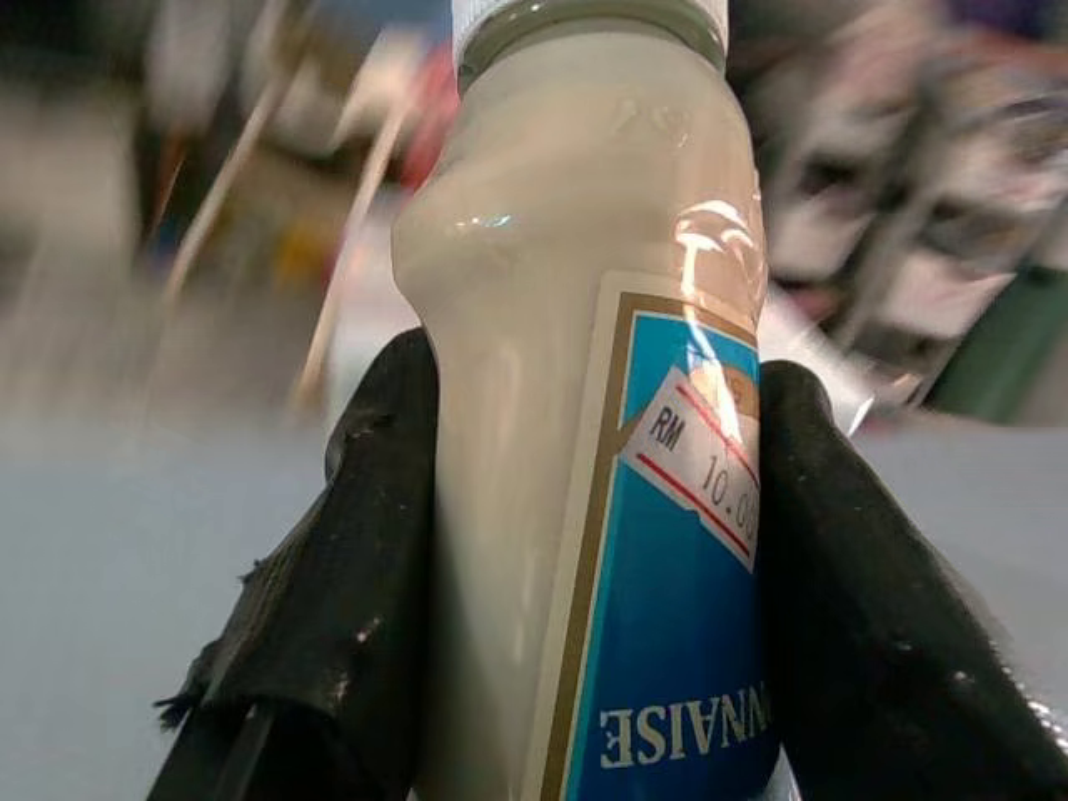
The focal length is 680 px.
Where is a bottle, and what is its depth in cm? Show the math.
Pixel: (579, 271)
Edge pixels: (441, 403), (758, 396)
Apparent size = sqrt((758 - 441)^2 + (403 - 396)^2) = 317 px
Actual size: about 3.3 cm
Distance from the camera = focal length * actual size / apparent size = 680 * 3.3 / 317 = 7.1 cm
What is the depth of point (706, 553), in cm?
6.4
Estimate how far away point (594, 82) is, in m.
0.078
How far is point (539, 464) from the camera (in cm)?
6.3
